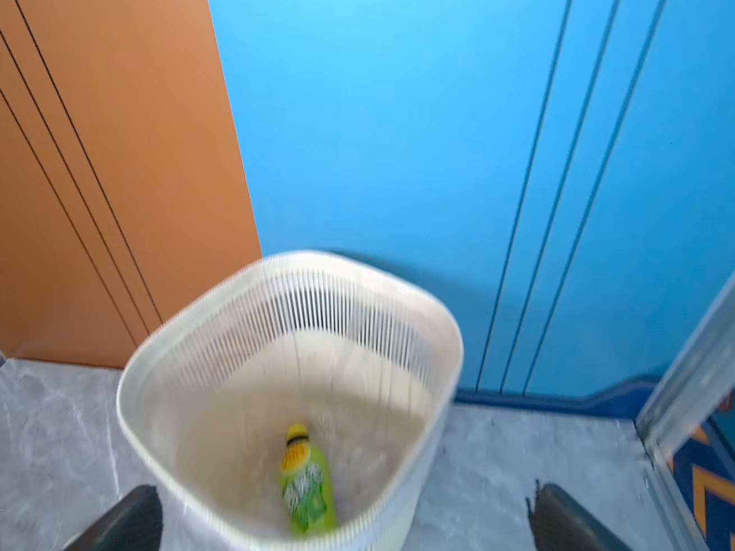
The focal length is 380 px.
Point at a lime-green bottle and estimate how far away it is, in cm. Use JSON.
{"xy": [304, 468], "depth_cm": 47.3}
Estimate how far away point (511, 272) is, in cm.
48.0
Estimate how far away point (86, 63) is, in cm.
40.3
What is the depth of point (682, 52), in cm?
32.5
